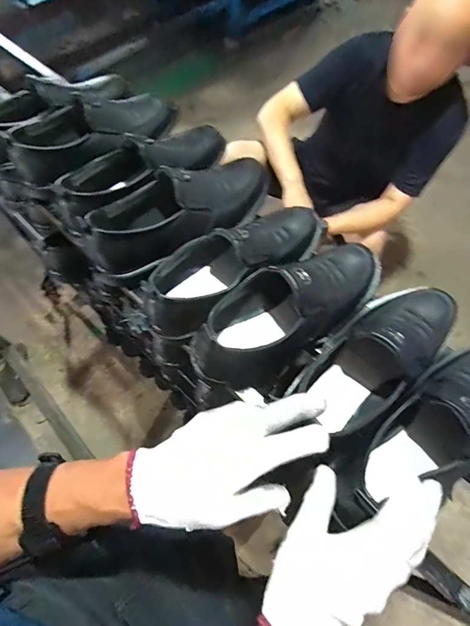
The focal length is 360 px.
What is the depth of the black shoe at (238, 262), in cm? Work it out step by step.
Opposite edges: (148, 322), (311, 210)
True size parallel to the image plane ≈ 25.5 cm
Size in pixels = √((311 - 148)² + (322 - 210)²) = 198 px
Depth = focal length · true size / size in pixels = 360 · 25.5 / 198 = 46.4 cm
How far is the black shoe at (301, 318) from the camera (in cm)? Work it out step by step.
Opposite edges: (202, 376), (366, 248)
True size parallel to the image plane ≈ 25.1 cm
Size in pixels = √((366 - 202)² + (376 - 248)²) = 208 px
Depth = focal length · true size / size in pixels = 360 · 25.1 / 208 = 43.4 cm
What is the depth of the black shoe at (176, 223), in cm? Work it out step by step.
Opposite edges: (84, 248), (265, 167)
True size parallel to the image plane ≈ 28.0 cm
Size in pixels = √((265 - 84)² + (248 - 167)²) = 198 px
Depth = focal length · true size / size in pixels = 360 · 28.0 / 198 = 50.9 cm
